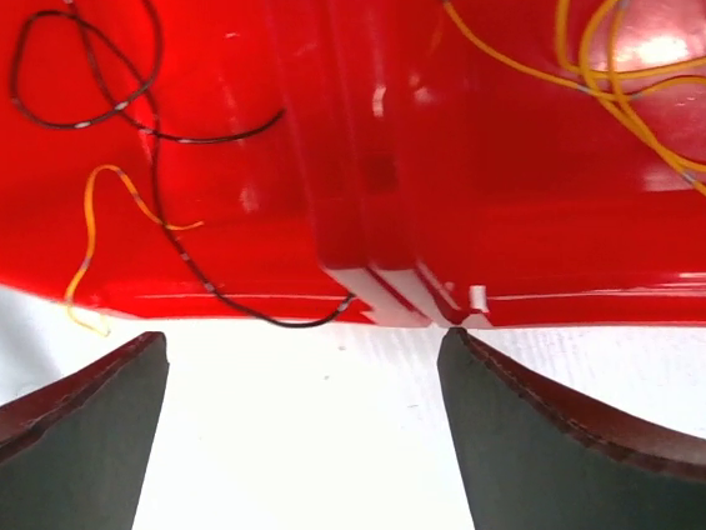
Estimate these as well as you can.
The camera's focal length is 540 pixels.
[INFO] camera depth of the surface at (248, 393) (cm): 24.4
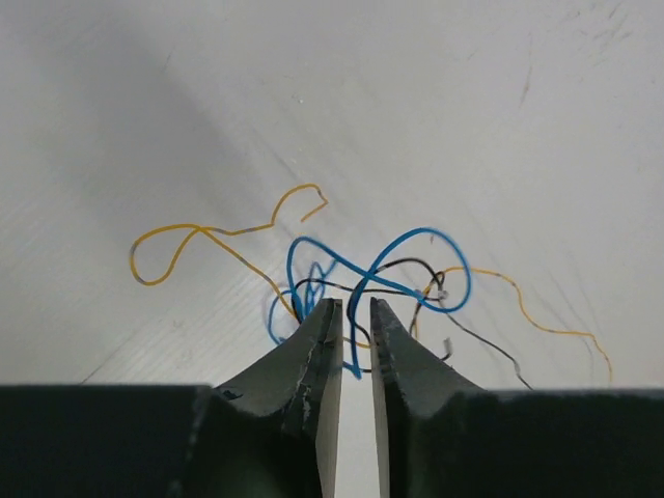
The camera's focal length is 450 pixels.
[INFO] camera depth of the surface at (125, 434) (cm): 3.1
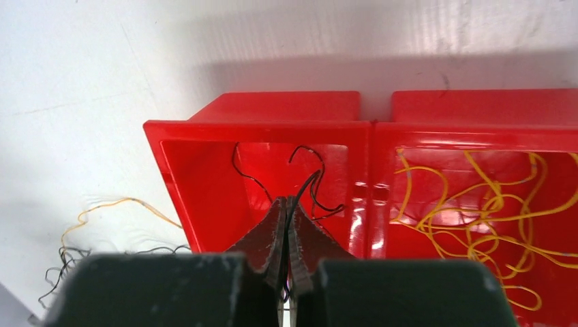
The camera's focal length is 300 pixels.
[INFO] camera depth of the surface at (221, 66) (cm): 21.4
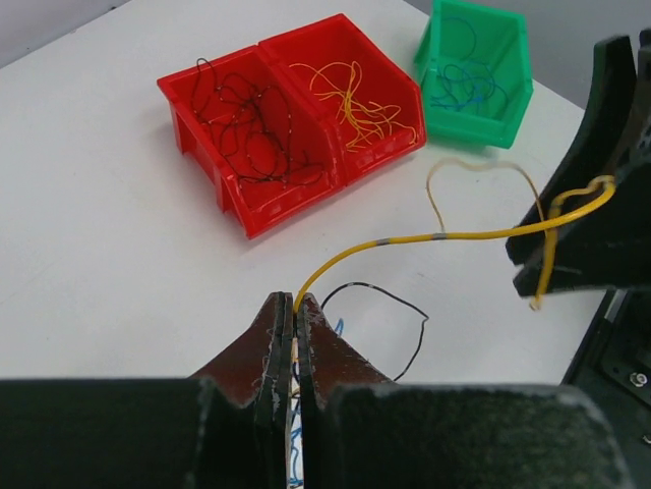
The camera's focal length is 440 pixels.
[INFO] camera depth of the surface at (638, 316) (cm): 47.4
